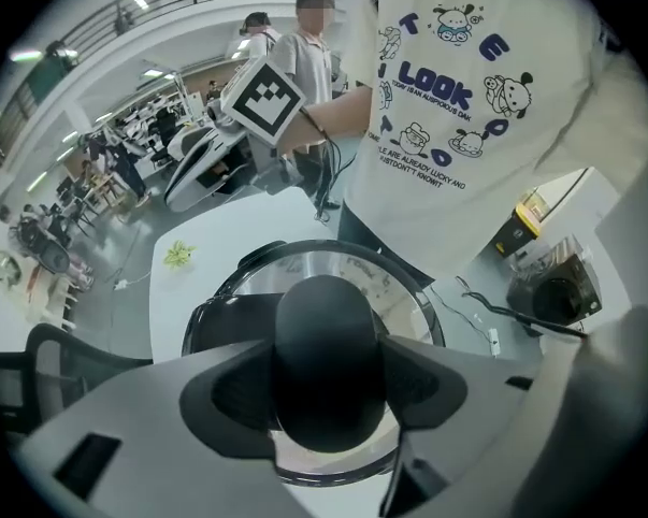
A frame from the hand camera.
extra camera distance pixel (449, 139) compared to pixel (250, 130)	3.4 cm
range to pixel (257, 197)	56.3 cm
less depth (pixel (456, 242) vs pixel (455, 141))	pixel (455, 141)
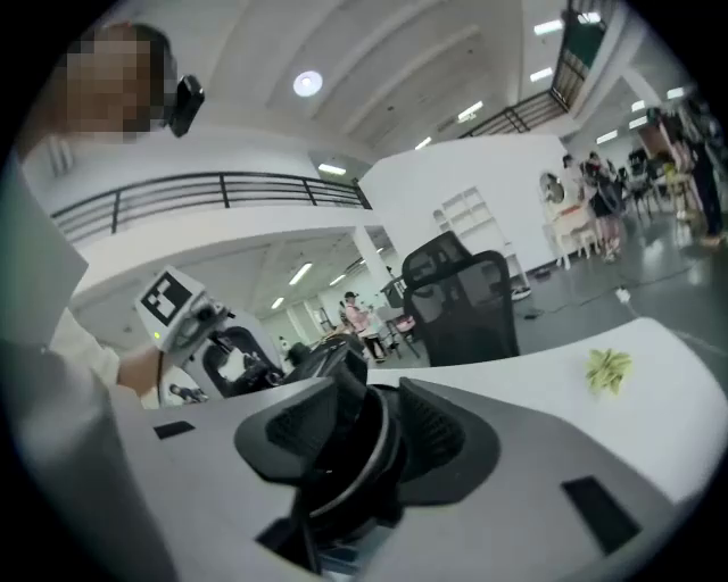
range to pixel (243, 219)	205.8 cm
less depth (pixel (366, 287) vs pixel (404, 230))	pixel (404, 230)
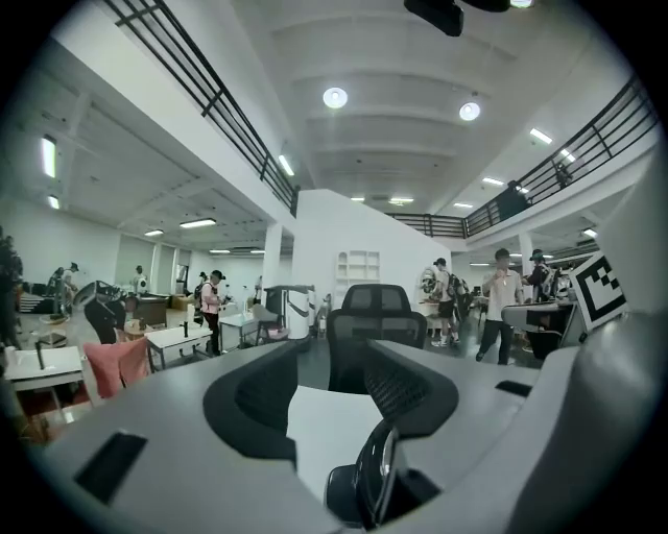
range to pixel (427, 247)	417.8 cm
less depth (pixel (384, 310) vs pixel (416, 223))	pixel (384, 310)
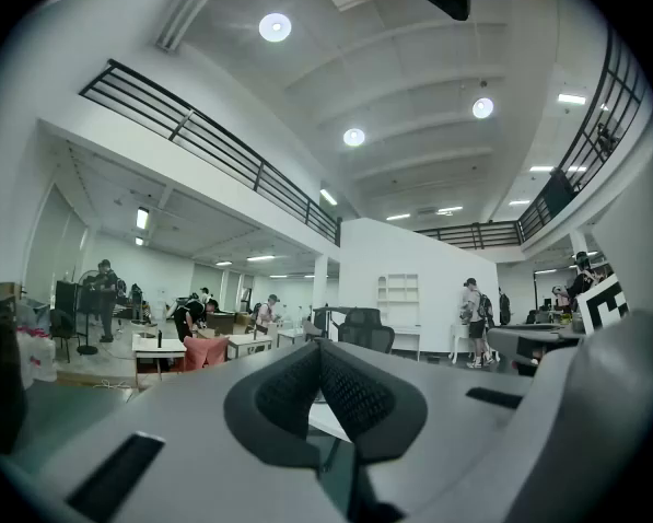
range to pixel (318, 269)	463.8 cm
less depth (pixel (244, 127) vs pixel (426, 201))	pixel (244, 127)
